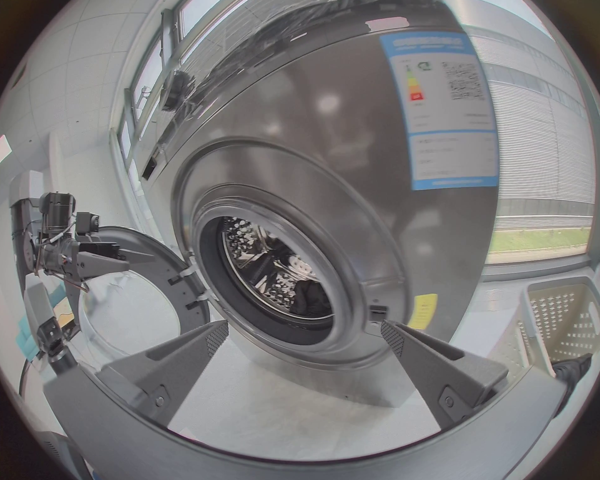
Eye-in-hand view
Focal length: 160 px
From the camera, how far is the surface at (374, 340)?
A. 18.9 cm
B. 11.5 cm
A.
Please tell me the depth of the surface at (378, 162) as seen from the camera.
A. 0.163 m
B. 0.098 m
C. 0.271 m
B.
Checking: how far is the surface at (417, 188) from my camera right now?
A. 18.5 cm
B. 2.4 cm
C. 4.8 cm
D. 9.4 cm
D.
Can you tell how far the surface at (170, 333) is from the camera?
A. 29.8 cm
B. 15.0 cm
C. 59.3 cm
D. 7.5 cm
A.
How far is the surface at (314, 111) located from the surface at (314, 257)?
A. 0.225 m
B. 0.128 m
B.
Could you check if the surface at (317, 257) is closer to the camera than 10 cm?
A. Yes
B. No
B.
